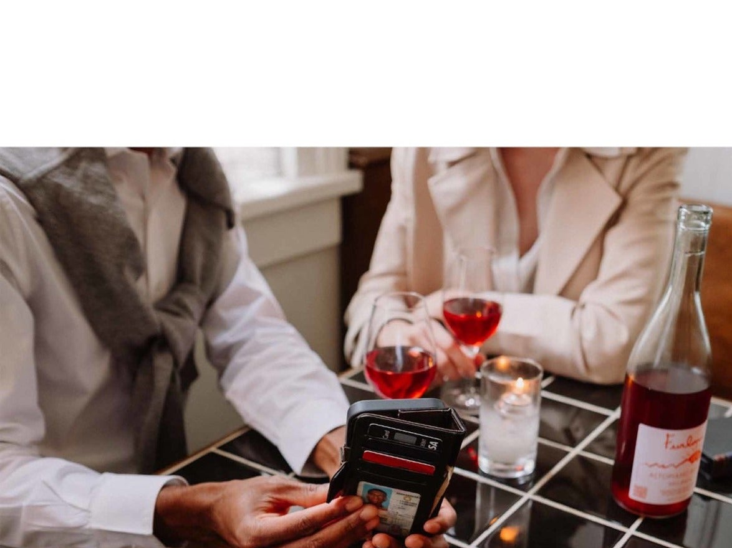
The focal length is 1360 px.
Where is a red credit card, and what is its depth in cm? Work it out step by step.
Location: (398, 462)
Edges: (362, 454), (435, 469)
Apparent size = sqrt((435 - 362)^2 + (469 - 454)^2) = 75 px
Physical size: about 6.7 cm
Distance from the camera = focal length * physical size / apparent size = 1360 * 6.7 / 75 = 121.5 cm
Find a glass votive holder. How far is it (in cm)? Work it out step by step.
Location: (509, 416)
Edges: (506, 478), (512, 358)
Apparent size = sqrt((512 - 506)^2 + (478 - 358)^2) = 120 px
Physical size: about 12.6 cm
Distance from the camera = focal length * physical size / apparent size = 1360 * 12.6 / 120 = 142.8 cm
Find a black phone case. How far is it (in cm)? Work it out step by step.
Location: (403, 454)
Edges: (381, 529), (416, 399)
Apparent size = sqrt((416 - 381)^2 + (529 - 399)^2) = 135 px
Physical size: about 12.1 cm
Distance from the camera = focal length * physical size / apparent size = 1360 * 12.1 / 135 = 121.9 cm
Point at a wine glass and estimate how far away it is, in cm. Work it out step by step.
Location: (470, 315)
Edges: (466, 415), (474, 248)
Apparent size = sqrt((474 - 466)^2 + (415 - 248)^2) = 167 px
Physical size: about 19.6 cm
Distance from the camera = focal length * physical size / apparent size = 1360 * 19.6 / 167 = 159.6 cm
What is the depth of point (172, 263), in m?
1.609
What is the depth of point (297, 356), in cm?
163.5
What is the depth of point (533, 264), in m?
1.940
